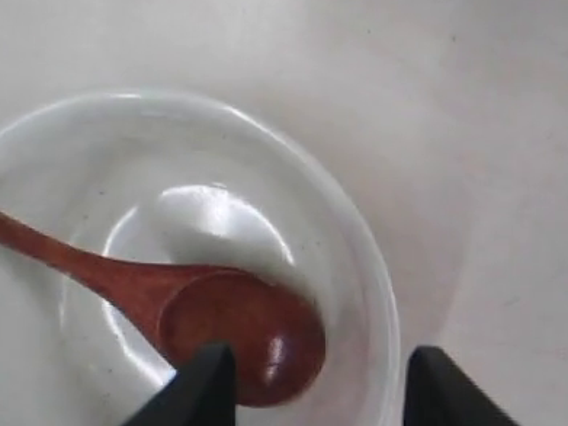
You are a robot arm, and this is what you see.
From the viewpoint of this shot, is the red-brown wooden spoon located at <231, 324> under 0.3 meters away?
yes

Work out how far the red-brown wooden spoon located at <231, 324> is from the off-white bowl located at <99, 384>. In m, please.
0.068 meters

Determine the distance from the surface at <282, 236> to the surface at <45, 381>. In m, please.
0.094 meters

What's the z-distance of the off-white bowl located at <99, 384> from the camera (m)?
0.243 meters

